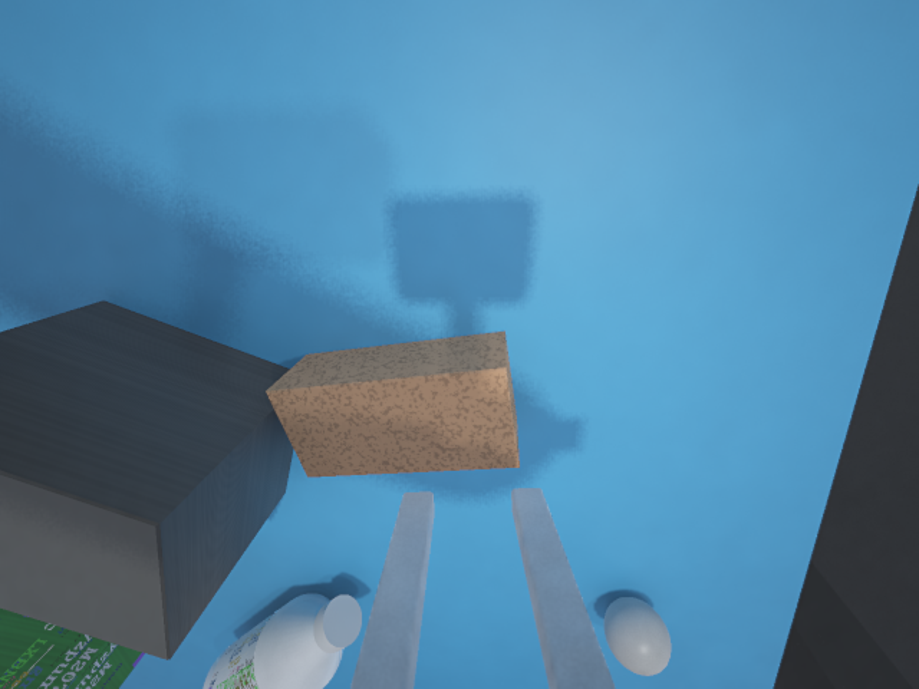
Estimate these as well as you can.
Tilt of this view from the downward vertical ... 27 degrees
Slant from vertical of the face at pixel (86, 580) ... 90 degrees
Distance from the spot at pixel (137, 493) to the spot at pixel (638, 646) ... 27.4 centimeters
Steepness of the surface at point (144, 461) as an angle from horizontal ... 90 degrees
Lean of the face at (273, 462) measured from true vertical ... 0 degrees
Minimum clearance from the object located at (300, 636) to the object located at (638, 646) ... 16.9 centimeters
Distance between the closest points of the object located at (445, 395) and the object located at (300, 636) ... 13.4 centimeters
